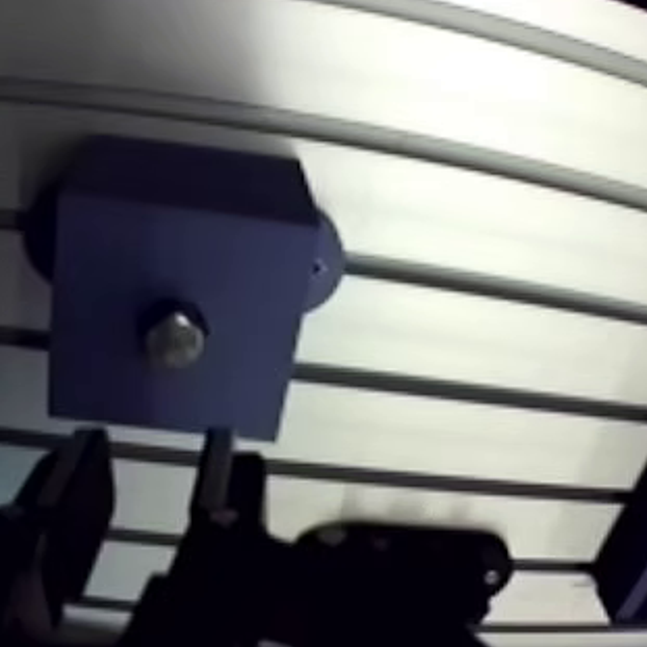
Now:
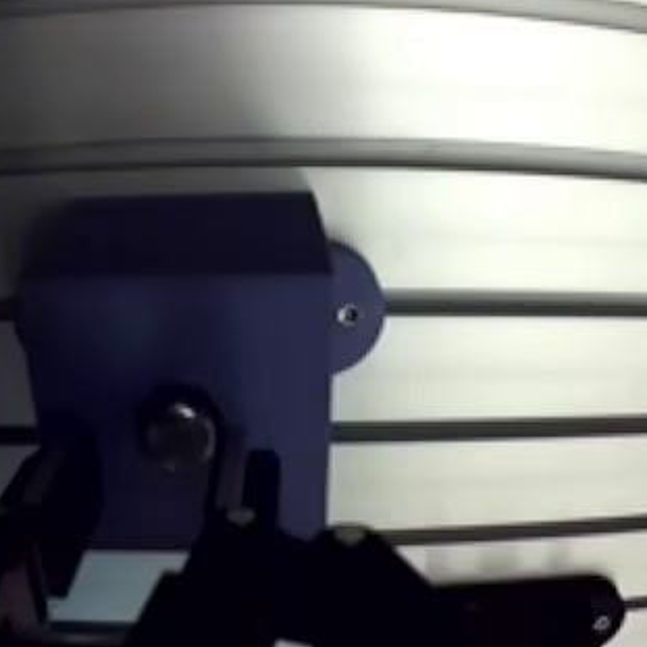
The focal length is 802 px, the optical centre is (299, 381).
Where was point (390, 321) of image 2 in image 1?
[346, 279]
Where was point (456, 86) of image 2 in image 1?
[434, 91]
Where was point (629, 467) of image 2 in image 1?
[531, 438]
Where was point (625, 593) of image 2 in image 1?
[514, 554]
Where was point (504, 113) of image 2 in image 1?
[469, 119]
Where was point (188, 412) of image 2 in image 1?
[184, 322]
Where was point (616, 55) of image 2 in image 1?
[572, 86]
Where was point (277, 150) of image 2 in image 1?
[275, 121]
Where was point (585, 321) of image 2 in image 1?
[510, 304]
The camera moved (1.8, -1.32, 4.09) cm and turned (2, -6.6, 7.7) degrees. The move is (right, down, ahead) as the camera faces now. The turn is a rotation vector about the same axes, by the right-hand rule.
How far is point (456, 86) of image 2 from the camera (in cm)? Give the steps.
Match in image 1: (434, 91)
Lens distortion: too large to triangulate
Estimated depth ≈ 22.6 cm
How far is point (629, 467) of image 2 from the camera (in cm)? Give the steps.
Match in image 1: (531, 438)
Lens distortion: too large to triangulate
Estimated depth ≈ 29.9 cm
